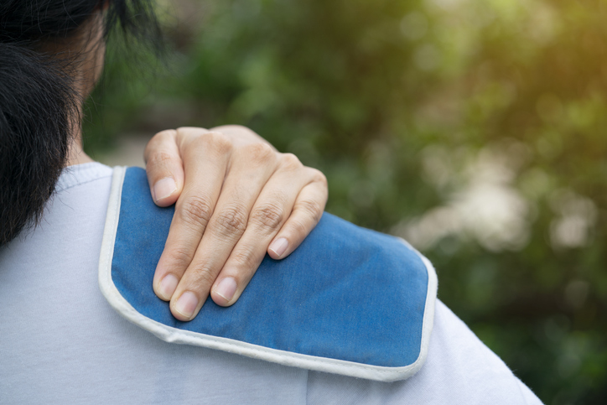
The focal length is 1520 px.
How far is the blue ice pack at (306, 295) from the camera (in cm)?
73.3
